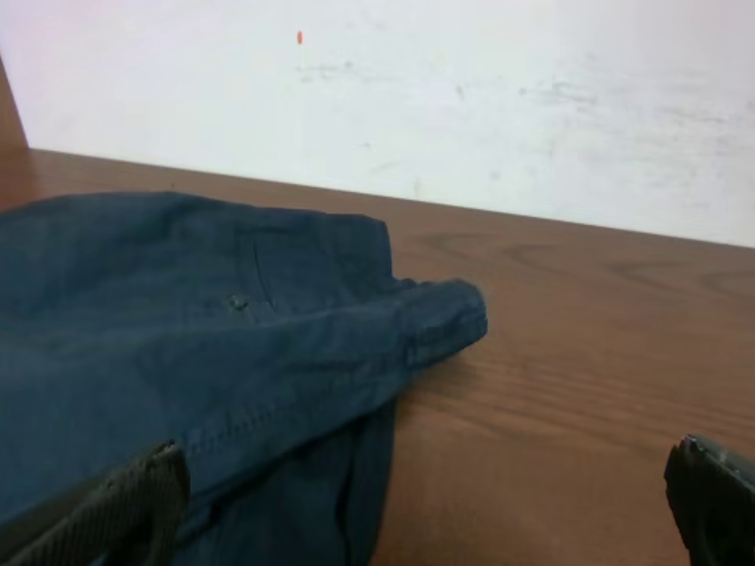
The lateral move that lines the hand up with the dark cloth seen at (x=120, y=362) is 12.1 centimeters left.
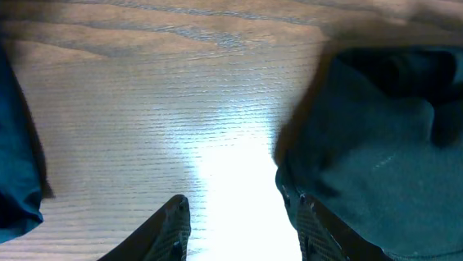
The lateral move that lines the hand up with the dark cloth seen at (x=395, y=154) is 9.5 centimeters right.
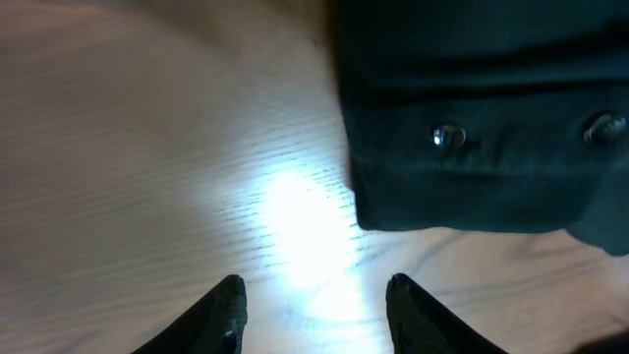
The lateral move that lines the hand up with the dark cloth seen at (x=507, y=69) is 9.9 centimeters right.
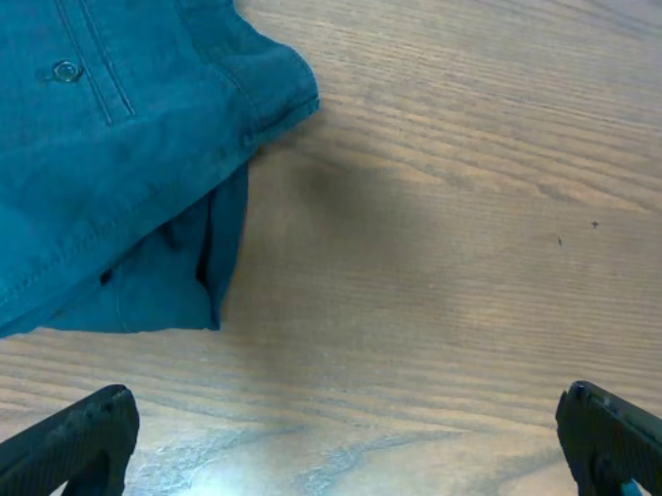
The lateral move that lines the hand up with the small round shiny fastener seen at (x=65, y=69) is 16.4 centimeters left.
